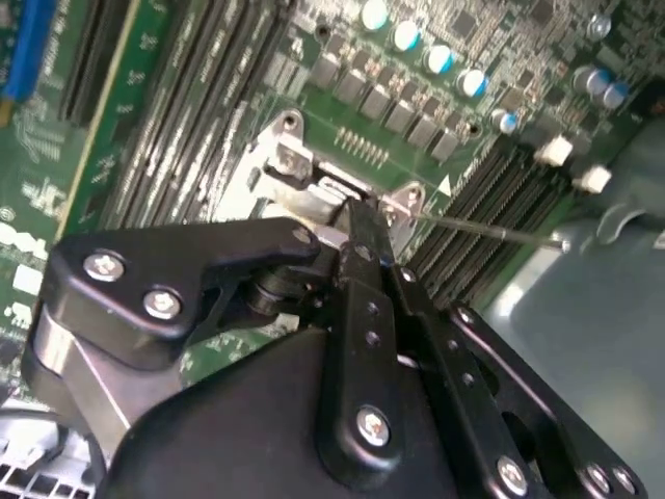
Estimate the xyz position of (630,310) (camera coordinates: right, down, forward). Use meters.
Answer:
(0.101, 0.022, 0.137)

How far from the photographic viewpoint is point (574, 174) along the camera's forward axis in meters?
0.153

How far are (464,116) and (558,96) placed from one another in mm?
36

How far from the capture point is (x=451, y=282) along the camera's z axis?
186 mm

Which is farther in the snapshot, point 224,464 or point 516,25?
point 516,25

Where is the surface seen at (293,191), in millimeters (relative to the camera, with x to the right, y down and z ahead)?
(-14, -21, 158)

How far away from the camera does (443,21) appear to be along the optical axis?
5.54 inches

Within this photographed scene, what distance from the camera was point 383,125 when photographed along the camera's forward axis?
0.155 m

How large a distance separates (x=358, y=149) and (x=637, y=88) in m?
0.107

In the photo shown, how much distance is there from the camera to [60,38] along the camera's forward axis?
5.45 inches

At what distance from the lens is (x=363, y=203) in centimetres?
16.3

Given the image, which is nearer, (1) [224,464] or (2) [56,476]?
(1) [224,464]

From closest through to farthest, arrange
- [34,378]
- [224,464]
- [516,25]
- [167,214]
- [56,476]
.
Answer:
1. [224,464]
2. [34,378]
3. [516,25]
4. [167,214]
5. [56,476]

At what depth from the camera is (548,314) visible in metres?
0.168

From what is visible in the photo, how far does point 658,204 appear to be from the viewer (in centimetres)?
14.3

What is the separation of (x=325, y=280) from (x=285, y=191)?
5.5 centimetres

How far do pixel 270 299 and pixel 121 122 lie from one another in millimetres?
81

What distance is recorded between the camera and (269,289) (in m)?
0.110

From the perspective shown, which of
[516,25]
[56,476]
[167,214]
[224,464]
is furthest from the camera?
[56,476]

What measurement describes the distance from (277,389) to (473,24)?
13.7 cm

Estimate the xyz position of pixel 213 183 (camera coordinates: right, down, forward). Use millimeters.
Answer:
(-46, -25, 161)

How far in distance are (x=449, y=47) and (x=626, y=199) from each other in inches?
3.49

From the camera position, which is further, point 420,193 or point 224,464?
point 420,193
